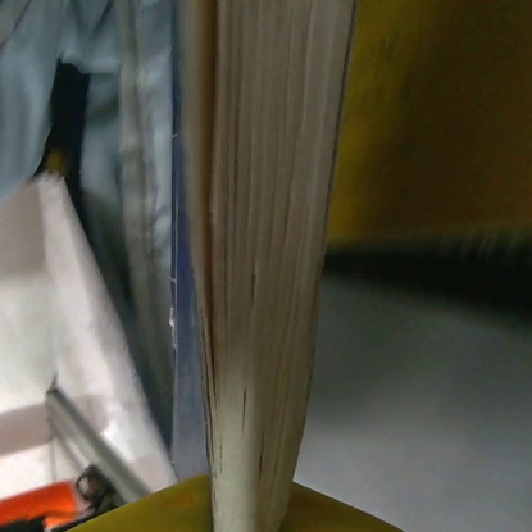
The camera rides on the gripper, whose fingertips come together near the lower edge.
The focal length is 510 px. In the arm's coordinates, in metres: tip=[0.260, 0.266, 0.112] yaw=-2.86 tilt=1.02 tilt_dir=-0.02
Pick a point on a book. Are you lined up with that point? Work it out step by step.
Book: at (264, 257)
Where the gripper would land if lowered straight down: (509, 413)
Gap right in the image ≈ 0.025 m (measured in the arm's xy plane; from this camera angle, the point appears left of the landing spot)
Gap up in the image ≈ 0.047 m
Image right, in the arm's axes = (cos(yaw), sin(yaw)) = (cos(-2.86), sin(-2.86)) = (-0.961, -0.278)
Image up, in the arm's axes = (-sin(yaw), cos(yaw)) = (0.278, -0.961)
Move = gap right · image right + gap up · image up = 0.025 · (-0.961, -0.278) + 0.047 · (0.278, -0.961) = (-0.011, -0.052) m
New position = tip + move = (0.260, 0.266) + (-0.011, -0.052) = (0.249, 0.214) m
Length of the move = √((-0.011)² + (-0.052)²) = 0.053 m
Lined up (within 0.02 m)? 0.053 ≥ 0.02, so no
